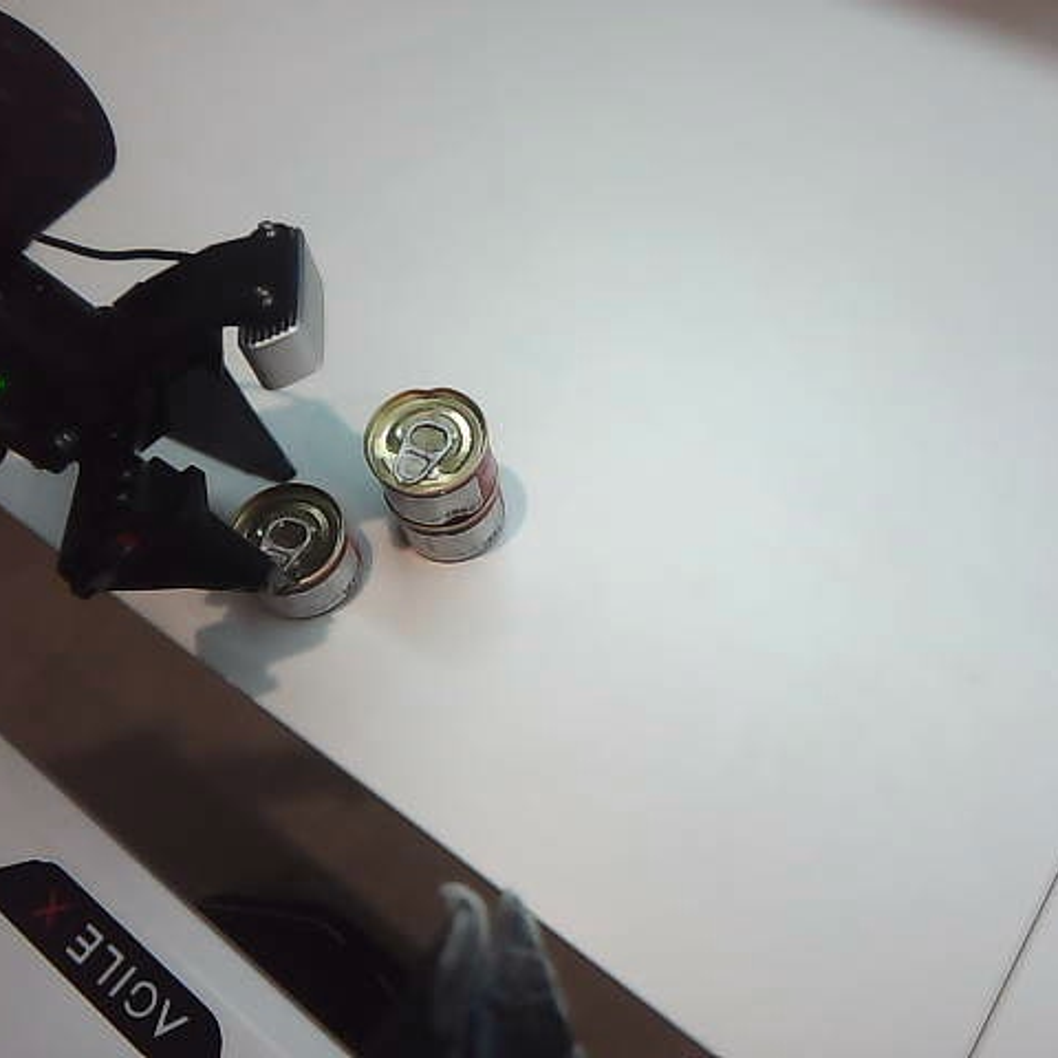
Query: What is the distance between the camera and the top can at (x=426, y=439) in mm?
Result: 438 mm
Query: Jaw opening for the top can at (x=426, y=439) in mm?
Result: 54 mm
